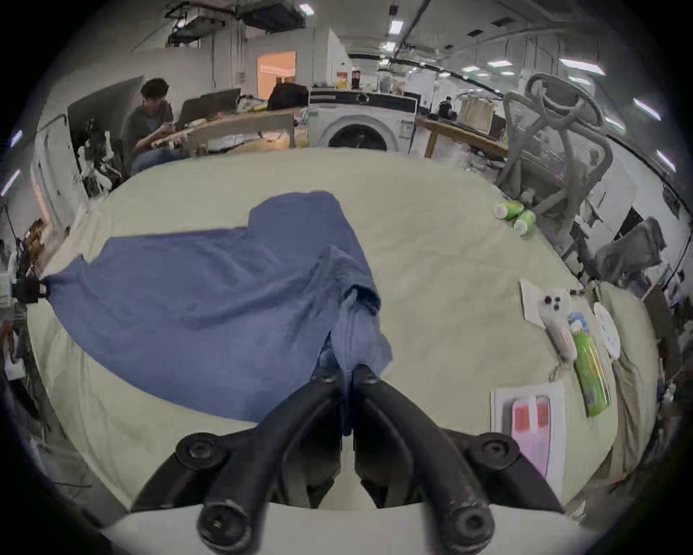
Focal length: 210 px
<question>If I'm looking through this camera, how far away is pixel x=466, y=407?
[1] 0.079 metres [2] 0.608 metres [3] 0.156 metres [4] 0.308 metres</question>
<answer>[3] 0.156 metres</answer>
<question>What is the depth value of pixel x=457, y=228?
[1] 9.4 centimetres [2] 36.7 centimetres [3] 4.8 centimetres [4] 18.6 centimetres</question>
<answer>[2] 36.7 centimetres</answer>
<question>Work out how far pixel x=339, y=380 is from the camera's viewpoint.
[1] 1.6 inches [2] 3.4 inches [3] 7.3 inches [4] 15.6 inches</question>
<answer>[2] 3.4 inches</answer>
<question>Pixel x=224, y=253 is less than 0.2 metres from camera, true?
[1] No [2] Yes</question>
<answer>[1] No</answer>
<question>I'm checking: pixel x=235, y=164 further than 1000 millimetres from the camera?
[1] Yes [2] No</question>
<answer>[2] No</answer>
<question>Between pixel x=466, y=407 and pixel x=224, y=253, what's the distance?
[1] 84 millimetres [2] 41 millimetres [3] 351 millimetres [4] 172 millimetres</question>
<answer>[3] 351 millimetres</answer>
